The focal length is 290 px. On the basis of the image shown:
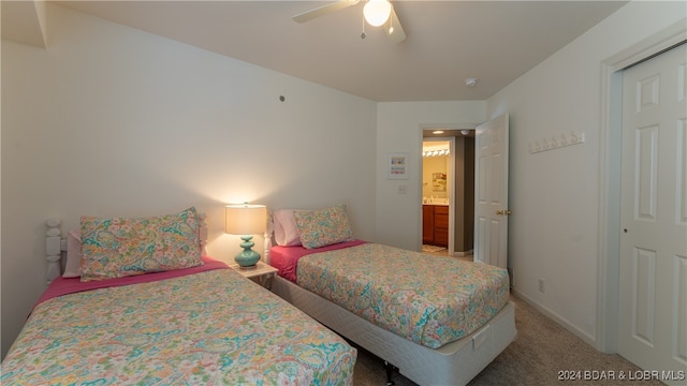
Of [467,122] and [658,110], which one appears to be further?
[467,122]

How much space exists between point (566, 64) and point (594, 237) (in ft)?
4.66

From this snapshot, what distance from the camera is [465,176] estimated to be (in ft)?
16.9

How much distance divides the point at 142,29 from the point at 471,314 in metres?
3.06

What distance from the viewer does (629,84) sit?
196 cm

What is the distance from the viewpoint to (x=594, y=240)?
2152 mm

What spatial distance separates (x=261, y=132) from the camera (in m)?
2.93

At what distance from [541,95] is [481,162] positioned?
1104 millimetres

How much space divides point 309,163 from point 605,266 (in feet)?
8.91

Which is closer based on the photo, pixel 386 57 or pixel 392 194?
pixel 386 57

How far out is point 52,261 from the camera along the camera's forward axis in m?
1.89

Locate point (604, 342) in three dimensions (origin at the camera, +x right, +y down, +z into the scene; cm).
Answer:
(184, 105, 205)

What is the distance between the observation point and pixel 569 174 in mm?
2400

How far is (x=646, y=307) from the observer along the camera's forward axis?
1851 millimetres

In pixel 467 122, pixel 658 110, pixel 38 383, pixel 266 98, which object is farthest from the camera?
pixel 467 122

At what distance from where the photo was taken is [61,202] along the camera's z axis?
6.47ft

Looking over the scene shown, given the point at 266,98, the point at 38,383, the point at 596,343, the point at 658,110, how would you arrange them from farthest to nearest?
the point at 266,98, the point at 596,343, the point at 658,110, the point at 38,383

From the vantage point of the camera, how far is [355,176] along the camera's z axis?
3795 mm

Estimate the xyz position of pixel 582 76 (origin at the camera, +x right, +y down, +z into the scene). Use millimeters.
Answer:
(1854, -904, 2262)

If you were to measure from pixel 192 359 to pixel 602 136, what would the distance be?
108 inches

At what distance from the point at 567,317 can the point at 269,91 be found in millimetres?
3375

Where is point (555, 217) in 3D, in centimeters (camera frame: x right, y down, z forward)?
(187, 21, 257)
